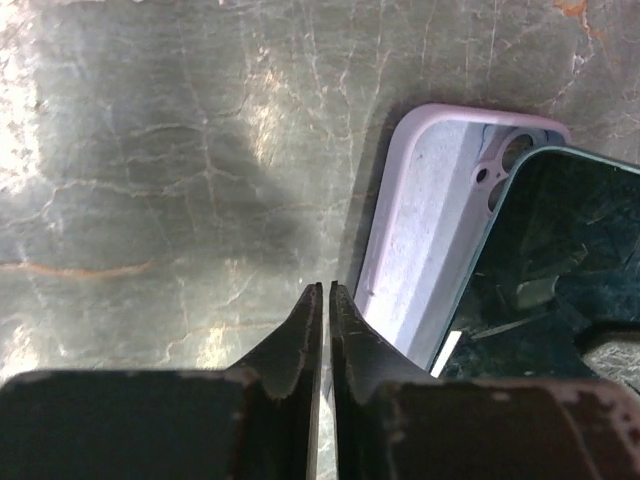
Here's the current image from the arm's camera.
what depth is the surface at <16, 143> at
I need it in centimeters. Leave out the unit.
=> 10.9
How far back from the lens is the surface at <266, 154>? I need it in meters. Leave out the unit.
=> 0.133
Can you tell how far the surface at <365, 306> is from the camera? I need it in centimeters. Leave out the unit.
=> 17.5
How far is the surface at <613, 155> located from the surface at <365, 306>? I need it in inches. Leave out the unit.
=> 5.3
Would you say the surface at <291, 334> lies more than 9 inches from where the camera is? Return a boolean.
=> false
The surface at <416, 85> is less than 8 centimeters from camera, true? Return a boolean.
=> false
